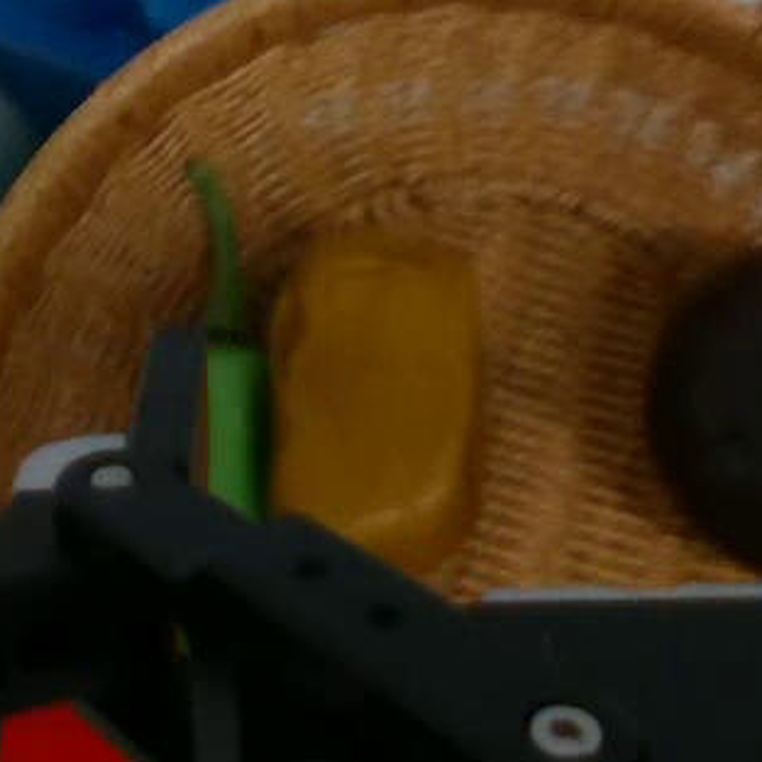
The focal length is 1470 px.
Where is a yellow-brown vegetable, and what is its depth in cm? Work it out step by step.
Location: (374, 333)
Edges: (274, 402), (475, 402)
Span in the image = 475 - 274 = 201 px
Physical span: about 4.9 cm
Depth = focal length * physical span / span in the image = 1470 * 4.9 / 201 = 35.8 cm
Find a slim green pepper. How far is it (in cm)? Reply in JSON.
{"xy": [233, 365], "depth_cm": 38.4}
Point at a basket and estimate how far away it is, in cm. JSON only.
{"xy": [587, 118], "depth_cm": 41.0}
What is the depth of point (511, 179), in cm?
41.9
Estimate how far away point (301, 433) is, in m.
0.359
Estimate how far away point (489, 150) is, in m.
0.419
